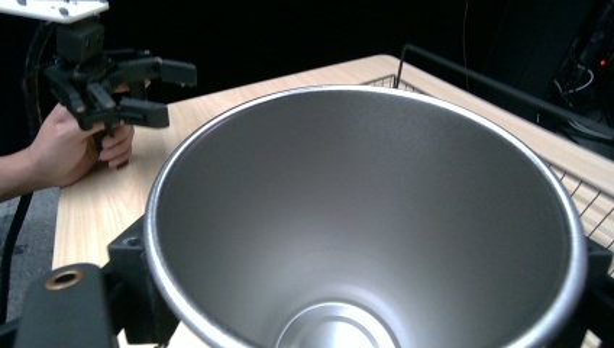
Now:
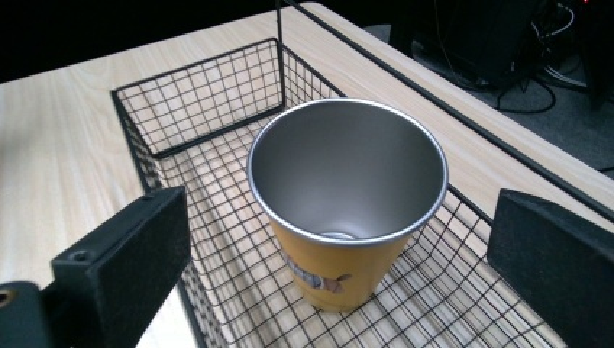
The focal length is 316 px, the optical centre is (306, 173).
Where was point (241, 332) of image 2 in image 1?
hidden
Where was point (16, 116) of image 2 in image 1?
[184, 127]
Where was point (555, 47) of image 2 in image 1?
[577, 102]
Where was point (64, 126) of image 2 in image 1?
hidden
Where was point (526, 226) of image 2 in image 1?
on the gripper
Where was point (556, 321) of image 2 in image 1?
on the gripper
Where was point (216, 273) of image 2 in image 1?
hidden
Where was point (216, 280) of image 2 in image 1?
hidden
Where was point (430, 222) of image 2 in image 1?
hidden
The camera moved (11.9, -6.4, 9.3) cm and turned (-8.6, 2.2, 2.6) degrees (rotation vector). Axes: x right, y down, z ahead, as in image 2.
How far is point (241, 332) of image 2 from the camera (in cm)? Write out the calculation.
In image 1: hidden, so can't triangulate
Depth by eye ≈ 19.8 cm
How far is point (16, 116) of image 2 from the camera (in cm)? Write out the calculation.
In image 1: (184, 127)
Lens distortion: small
With the camera's turn undone = (184, 127) rotated by (8.6, -2.2, -2.6) degrees = (162, 82)
Disparity in x = 162 − 16 = 146 px
Pixels from centre = 162 − 306 = -144 px
Depth = (focal length × move right − pixels from centre × move ahead) / disparity = (316 × 11.9 − (-144) × 9.3) / 146 = (3760.4 − (-1339.2)) / 146 = 5099.6 / 146 = 34.9 cm
